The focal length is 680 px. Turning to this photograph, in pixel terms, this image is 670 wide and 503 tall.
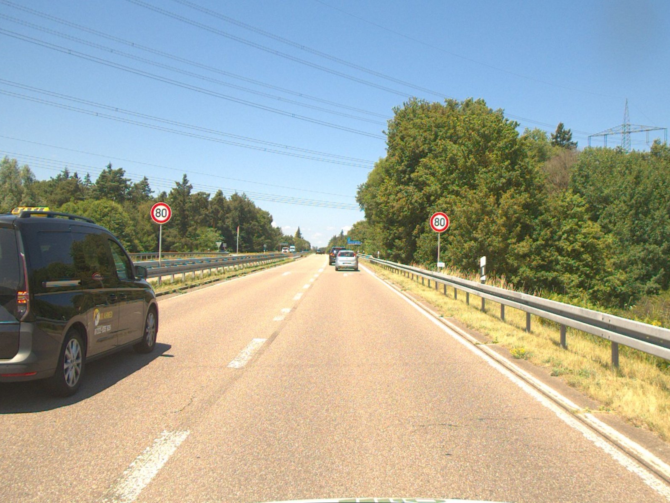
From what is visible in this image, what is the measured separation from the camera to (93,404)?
675 cm

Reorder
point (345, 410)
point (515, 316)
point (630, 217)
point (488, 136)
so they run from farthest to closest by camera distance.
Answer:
point (630, 217) → point (488, 136) → point (515, 316) → point (345, 410)

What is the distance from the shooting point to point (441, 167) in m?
43.4

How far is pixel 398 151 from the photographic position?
5306 centimetres

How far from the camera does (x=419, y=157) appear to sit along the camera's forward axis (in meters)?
52.6

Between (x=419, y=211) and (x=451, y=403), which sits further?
(x=419, y=211)

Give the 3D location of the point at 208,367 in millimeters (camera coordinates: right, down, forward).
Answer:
(-1658, 1447, 8922)

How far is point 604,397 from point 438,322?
7.52m

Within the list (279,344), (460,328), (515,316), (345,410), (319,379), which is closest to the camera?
(345,410)

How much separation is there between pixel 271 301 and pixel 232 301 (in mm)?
1174

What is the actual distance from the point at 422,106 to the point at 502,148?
19312mm

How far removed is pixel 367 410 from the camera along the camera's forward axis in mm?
6580

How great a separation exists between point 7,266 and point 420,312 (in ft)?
40.1

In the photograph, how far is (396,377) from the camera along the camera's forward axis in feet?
27.0

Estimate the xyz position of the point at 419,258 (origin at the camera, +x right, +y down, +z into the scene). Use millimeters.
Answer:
(5574, 462, 44505)

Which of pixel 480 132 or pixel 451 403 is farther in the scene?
pixel 480 132

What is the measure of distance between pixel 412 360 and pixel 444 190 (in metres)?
34.6

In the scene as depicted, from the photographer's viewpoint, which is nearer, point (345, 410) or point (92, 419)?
point (92, 419)

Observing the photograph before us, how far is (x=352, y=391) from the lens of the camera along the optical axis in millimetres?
7392

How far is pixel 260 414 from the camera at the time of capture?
637cm

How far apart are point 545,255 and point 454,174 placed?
24.3ft

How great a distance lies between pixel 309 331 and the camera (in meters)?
12.9

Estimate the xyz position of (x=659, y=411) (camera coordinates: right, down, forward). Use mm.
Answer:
(3005, 1417, 6183)
